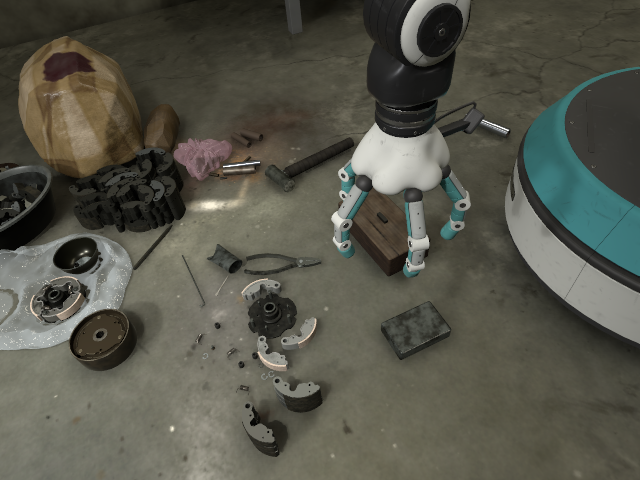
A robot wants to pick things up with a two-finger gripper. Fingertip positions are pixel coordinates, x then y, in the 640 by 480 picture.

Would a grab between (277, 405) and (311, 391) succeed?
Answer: No

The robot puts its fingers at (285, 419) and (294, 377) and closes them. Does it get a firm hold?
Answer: Yes

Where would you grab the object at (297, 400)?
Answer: [[290, 418], [302, 378]]

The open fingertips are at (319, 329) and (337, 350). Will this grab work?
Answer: No

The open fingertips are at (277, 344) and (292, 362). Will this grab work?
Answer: No

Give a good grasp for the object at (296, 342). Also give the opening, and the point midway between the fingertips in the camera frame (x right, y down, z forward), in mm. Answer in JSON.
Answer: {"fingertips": [[295, 330], [311, 347]], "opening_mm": 48, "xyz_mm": [-32, 186, 835]}

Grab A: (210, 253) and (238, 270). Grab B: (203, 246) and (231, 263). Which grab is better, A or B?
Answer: A

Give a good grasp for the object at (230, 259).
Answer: [[212, 268], [232, 251]]

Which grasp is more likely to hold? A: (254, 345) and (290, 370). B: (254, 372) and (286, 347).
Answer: A

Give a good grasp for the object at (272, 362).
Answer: [[259, 368], [279, 349]]

